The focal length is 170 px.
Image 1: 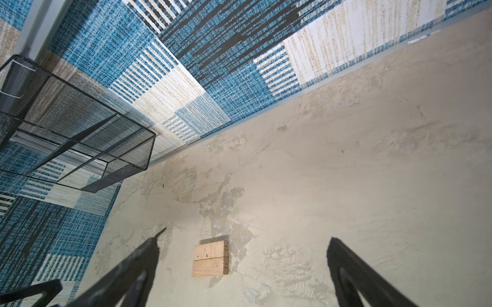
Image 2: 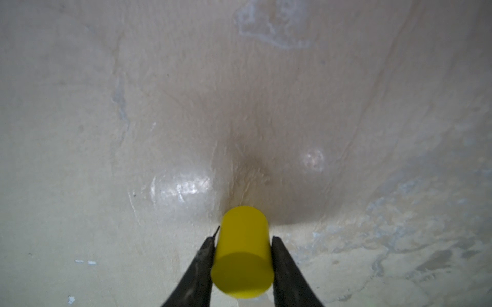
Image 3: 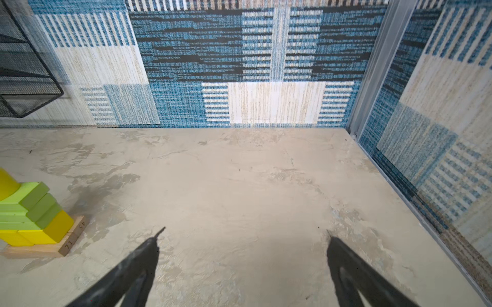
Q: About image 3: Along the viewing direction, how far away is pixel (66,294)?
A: That's 19.7 centimetres.
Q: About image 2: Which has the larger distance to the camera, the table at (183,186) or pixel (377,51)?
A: Farther: the table at (183,186)
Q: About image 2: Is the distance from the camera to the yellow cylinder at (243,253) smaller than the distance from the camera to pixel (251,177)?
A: Yes
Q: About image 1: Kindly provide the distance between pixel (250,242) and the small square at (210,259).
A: That's roughly 8.1 centimetres.
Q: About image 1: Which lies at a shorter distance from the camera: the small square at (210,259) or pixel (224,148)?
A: The small square at (210,259).
